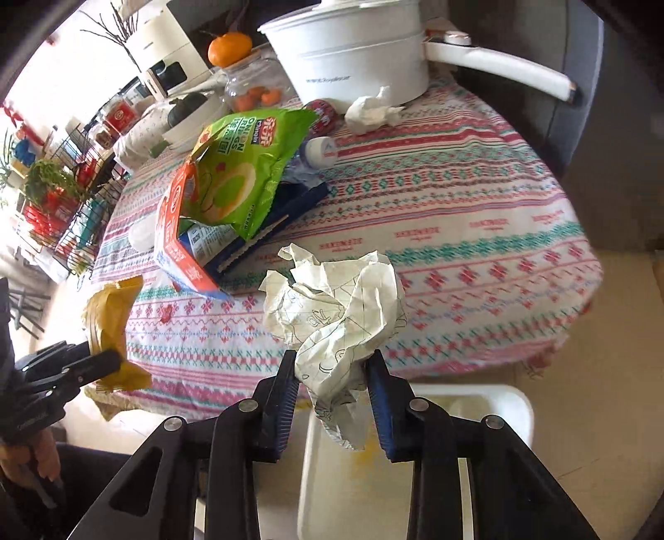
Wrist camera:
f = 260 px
Q1. Find a patterned cloth. Give the pixel, then the depth in inches.
A1. column 456, row 216, 8 inches

Q2. Point to a crumpled tissue, then give the depth in inches.
A2. column 369, row 111, 10 inches

Q3. Please compute the straight-line distance between pixel column 173, row 126 and pixel column 475, row 118. Give it in inches. Roughly is fine. Leave out the unit.
A3. 22

Q4. Give the depth of pixel column 451, row 104 relative to the camera. Give it in inches. Roughly is fine. Leave out the unit.
A4. 10

Q5. I want to know how far the white bin at column 510, row 403 is from the camera. Give it in inches. Roughly is fine. Leave out the unit.
A5. 7

